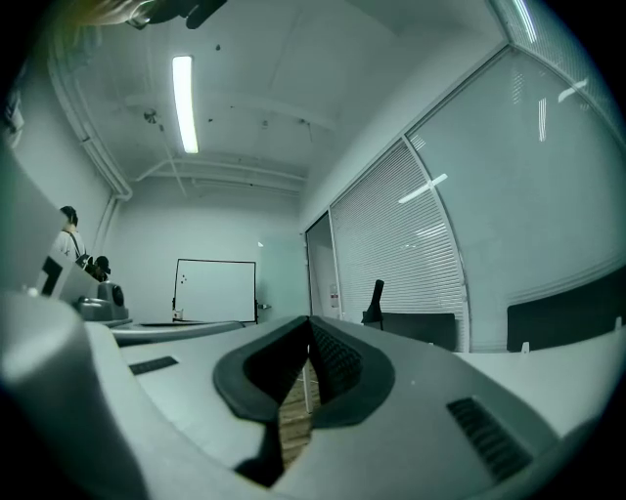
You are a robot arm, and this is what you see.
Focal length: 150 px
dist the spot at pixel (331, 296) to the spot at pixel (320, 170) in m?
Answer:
I'd say 2.07 m.
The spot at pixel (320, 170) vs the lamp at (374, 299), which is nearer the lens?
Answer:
Closer: the lamp at (374, 299)
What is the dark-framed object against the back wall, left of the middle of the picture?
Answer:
A whiteboard
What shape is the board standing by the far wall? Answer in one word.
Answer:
Rectangular
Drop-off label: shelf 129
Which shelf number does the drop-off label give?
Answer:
The label gives shelf 129.
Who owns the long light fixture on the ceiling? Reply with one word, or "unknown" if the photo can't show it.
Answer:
Unknown
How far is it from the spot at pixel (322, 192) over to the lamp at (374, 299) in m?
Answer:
Somewhere around 1.78 m.
